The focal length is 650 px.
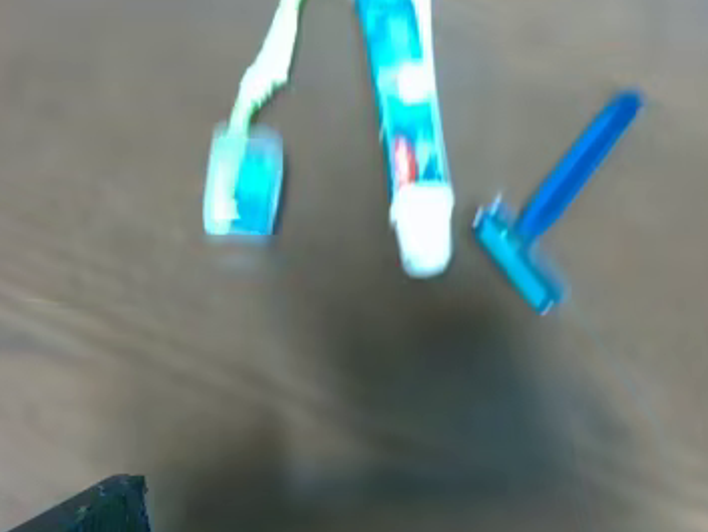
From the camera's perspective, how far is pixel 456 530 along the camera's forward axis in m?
0.188

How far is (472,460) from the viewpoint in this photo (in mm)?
198

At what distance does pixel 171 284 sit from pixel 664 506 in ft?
0.571

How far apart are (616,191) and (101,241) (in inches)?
7.55

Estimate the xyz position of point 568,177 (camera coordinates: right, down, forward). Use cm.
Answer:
(8.5, -3.5, 24.9)

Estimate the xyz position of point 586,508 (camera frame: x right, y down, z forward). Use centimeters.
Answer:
(7.2, 7.6, 19.3)

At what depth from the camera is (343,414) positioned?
0.203 m

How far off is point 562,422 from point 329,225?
0.344 feet

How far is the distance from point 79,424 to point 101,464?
14 millimetres

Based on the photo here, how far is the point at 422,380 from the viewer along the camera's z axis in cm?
21.0

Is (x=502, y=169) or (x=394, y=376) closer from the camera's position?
(x=394, y=376)

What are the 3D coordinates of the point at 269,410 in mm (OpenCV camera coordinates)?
(-25, 44, 202)

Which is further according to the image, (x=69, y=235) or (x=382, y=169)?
(x=382, y=169)

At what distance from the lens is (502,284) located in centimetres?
22.9

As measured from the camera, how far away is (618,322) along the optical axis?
0.226m

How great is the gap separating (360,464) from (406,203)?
8.7cm

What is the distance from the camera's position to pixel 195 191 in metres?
0.237

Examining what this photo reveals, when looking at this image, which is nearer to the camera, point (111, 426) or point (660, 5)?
point (111, 426)

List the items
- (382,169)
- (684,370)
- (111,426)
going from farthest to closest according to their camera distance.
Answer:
(382,169), (684,370), (111,426)

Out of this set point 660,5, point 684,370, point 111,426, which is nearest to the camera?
point 111,426

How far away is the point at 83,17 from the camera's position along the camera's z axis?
0.893 feet

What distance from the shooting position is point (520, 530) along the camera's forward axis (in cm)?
18.9

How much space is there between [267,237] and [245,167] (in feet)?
0.082
